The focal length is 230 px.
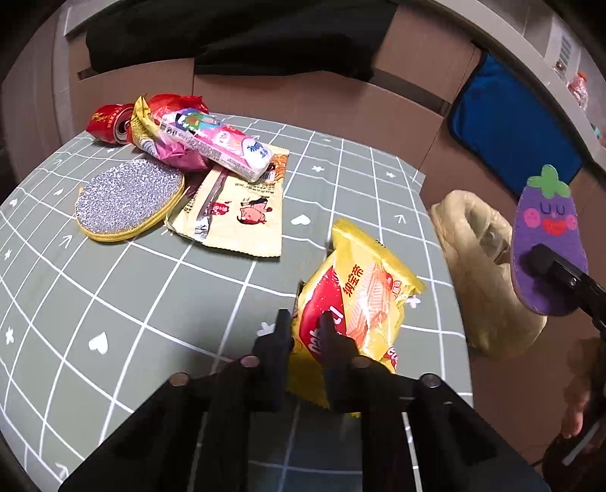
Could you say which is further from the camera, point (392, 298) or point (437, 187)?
point (437, 187)

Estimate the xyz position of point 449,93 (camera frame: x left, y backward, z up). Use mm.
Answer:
(-230, -245, 256)

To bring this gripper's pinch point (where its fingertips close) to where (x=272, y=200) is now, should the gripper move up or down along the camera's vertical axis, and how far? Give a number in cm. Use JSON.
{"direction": "up", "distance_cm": 8.0}

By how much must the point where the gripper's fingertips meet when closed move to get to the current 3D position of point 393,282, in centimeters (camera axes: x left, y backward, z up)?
(-5.8, -1.2, 1.8)

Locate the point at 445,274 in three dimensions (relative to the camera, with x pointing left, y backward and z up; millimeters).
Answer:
(-134, -191, -17)

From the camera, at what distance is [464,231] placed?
209mm

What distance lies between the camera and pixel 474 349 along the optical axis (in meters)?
0.20

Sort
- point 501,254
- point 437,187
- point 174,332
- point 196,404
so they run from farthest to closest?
point 437,187, point 501,254, point 174,332, point 196,404

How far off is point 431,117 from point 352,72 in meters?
0.14

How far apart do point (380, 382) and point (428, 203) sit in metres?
0.43

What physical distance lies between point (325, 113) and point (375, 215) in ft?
0.72

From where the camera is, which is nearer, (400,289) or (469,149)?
(400,289)

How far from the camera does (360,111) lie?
0.31 meters

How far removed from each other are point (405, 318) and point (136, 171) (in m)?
0.25

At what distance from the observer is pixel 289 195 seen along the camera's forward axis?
0.685 ft

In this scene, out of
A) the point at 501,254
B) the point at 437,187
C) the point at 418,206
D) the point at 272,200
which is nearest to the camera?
the point at 272,200

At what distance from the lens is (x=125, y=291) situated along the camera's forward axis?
0.371ft

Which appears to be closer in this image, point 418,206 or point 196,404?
point 196,404

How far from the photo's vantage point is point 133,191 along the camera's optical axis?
5.63 inches

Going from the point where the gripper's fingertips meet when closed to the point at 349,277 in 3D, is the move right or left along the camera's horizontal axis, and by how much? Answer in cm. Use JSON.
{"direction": "right", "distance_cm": 2.6}

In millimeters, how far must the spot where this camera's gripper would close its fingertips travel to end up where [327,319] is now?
24

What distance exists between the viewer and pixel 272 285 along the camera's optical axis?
0.476 ft

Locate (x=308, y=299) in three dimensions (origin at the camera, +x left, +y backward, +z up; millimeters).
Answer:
(-2, -120, -22)

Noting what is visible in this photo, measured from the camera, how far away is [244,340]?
0.12 m

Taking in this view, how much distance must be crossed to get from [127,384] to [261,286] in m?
0.10

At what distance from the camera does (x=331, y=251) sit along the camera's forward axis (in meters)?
0.18

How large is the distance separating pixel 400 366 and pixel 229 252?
13.6 cm
